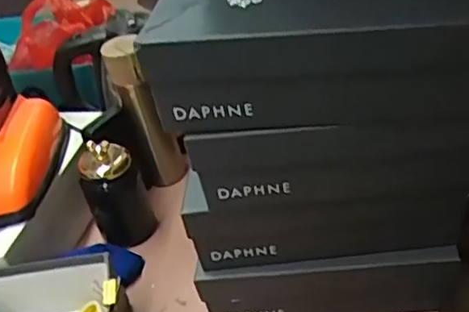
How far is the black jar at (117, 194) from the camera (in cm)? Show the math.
Edges: (92, 141), (136, 246)
Actual size ≈ 15.5 cm
Size in pixels = √((136 - 92)² + (246 - 141)²) = 114 px
Focal length ≈ 610 px
Distance = focal length · actual size / size in pixels = 610 · 15.5 / 114 = 82.9 cm
